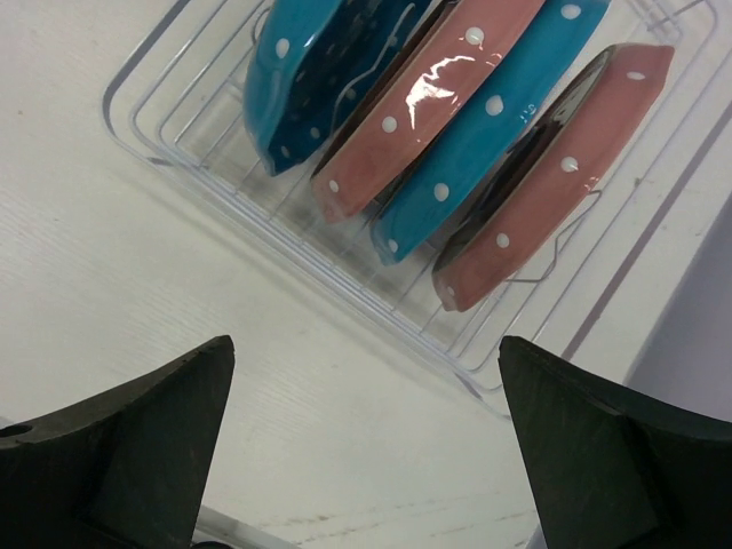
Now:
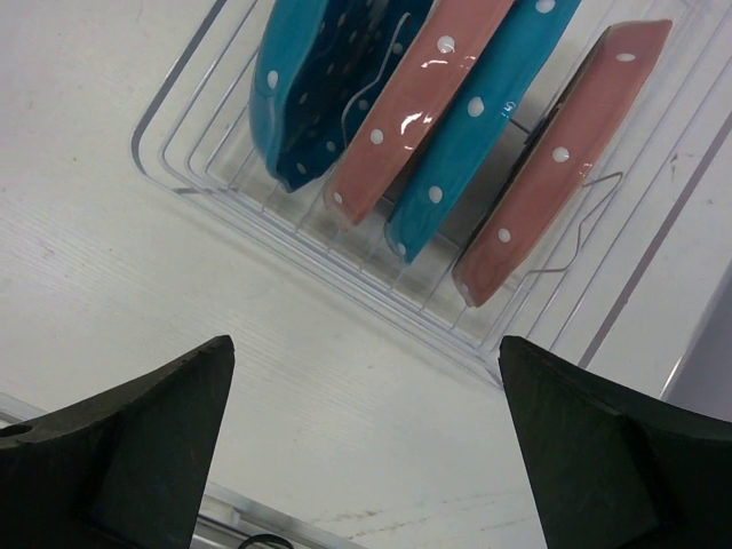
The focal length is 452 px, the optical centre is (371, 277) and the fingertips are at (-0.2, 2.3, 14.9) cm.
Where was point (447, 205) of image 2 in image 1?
[452, 204]
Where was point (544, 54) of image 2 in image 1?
[568, 60]
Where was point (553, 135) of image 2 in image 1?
[562, 144]
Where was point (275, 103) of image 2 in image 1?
[281, 75]
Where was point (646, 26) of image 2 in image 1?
[652, 50]
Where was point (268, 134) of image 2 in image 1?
[265, 109]
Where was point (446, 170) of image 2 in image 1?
[455, 169]
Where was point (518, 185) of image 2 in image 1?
[521, 191]
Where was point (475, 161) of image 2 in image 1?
[487, 162]
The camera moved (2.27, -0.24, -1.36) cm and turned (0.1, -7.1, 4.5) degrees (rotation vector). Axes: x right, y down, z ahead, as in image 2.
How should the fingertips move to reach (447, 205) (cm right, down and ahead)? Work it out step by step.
Match in image 1: (452, 204)
Lens distortion: small
With the camera's turn undone = (452, 204) rotated by (-0.1, 7.1, -4.5) degrees = (505, 194)
Shift in x = 505 − 447 = 58 px
Pixels from centre = 505 − 371 = 134 px
Depth = (focal length × move right − pixels from centre × move ahead) ÷ shift = (452 × 2.27 − 134 × (-1.36)) ÷ 58 = (1026.04 − (-182.24)) ÷ 58 = 1208.28 ÷ 58 = 20.8 cm
Right of the camera = (x − centre x) × depth ÷ focal length = (447 − 371) × 20.8 ÷ 452 = 3.5 cm
Down from the camera = (y − centre y) × depth ÷ focal length = (205 − 277) × 20.8 ÷ 452 = -3.3 cm
From the fingertips = (right, down, depth) − fingertips = (3.5, -3.3, 20.8) − (-0.2, 2.3, 14.9) = (3.7, -5.6, 5.9) cm
Is that point where the fingertips would close? no
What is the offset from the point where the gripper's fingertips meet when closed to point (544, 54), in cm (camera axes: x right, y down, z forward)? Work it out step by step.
Match in image 1: (568, 60)
Lens distortion: small
With the camera's turn undone = (568, 60) rotated by (-0.1, 7.1, -4.5) degrees = (619, 29)
Shift in x = 619 − 544 = 75 px
Pixels from centre = 619 − 371 = 248 px
Depth = (focal length × move right − pixels from centre × move ahead) ÷ shift = (452 × 2.27 − 248 × (-1.36)) ÷ 75 = (1026.04 − (-337.28)) ÷ 75 = 1363.32 ÷ 75 = 18.2 cm
Right of the camera ≈ 7.1 cm
Down from the camera ≈ -9.1 cm
From the fingertips = (right, down, depth) − fingertips = (7.1, -9.1, 18.2) − (-0.2, 2.3, 14.9) = (7.3, -11.4, 3.3) cm
Is that point where the fingertips would close? no
